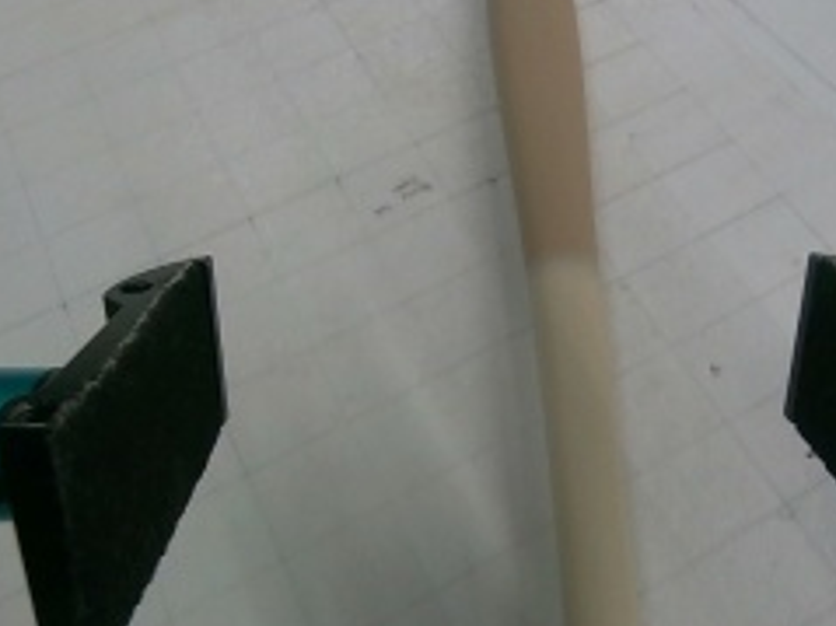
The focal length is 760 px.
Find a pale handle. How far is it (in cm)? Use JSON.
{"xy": [533, 8], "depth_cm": 20.6}
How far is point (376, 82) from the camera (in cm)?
20.9
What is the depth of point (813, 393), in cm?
9.5
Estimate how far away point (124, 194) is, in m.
0.196
